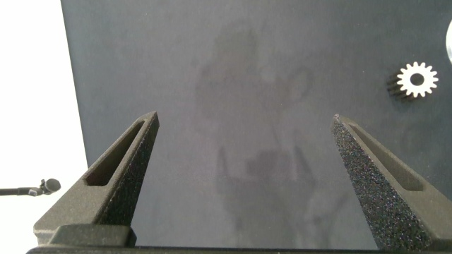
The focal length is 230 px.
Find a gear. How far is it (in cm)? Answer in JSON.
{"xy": [413, 70], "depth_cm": 26.8}
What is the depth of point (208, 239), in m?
0.32
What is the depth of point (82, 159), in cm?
35.7
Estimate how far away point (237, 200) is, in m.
0.32
